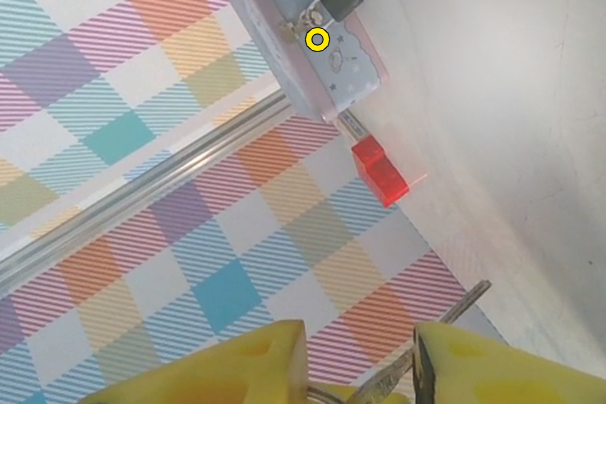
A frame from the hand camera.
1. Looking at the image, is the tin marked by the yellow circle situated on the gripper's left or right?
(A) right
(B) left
(B) left
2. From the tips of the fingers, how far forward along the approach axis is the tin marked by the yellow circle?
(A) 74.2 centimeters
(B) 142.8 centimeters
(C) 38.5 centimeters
(C) 38.5 centimeters
